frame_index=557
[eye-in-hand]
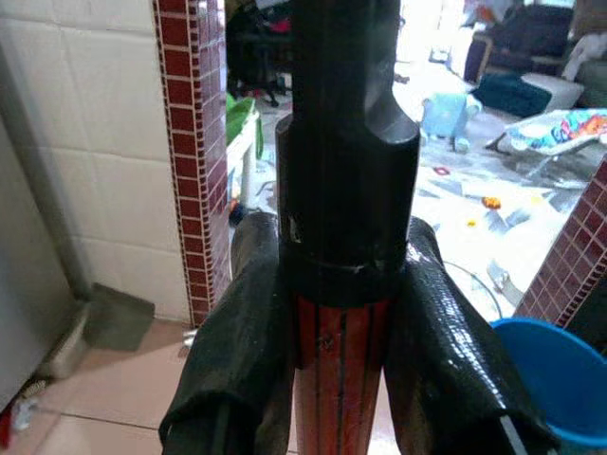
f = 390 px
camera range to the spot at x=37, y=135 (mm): 795
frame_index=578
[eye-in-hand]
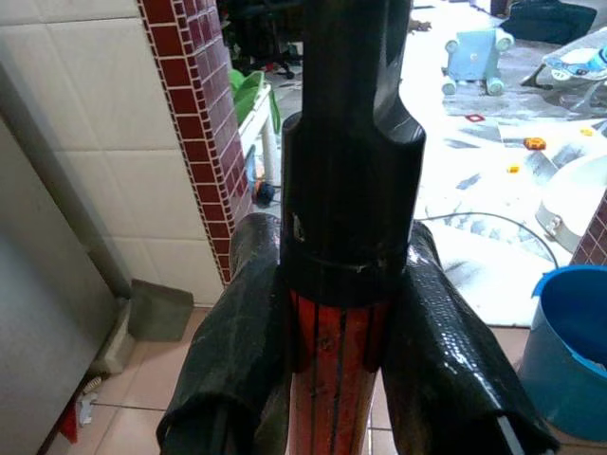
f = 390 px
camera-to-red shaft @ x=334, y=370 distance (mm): 79
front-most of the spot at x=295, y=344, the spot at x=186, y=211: spot at x=295, y=344
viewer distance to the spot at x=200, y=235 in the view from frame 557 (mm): 873
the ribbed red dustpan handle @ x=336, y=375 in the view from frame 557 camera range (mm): 81
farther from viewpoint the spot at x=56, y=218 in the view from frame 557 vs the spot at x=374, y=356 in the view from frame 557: spot at x=56, y=218 in the view from frame 557
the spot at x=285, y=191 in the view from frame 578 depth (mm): 64
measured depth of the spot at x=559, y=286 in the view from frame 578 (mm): 770
